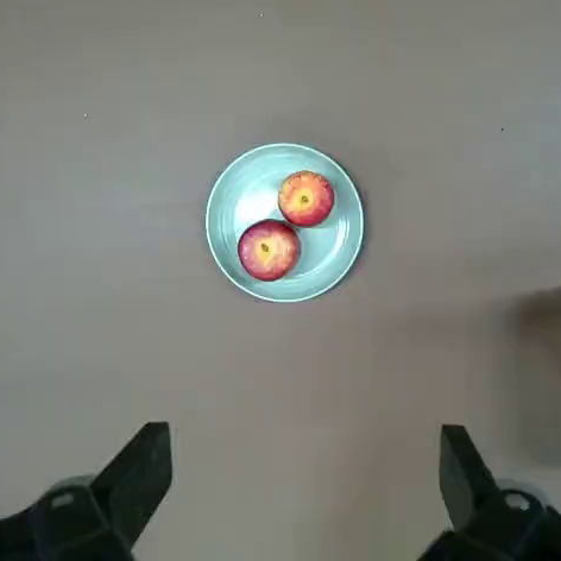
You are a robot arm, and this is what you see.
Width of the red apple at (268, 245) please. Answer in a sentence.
The red apple at (268, 245) is approximately 7.4 cm in width.
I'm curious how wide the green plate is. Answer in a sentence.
The width across the green plate works out to 19.9 cm.
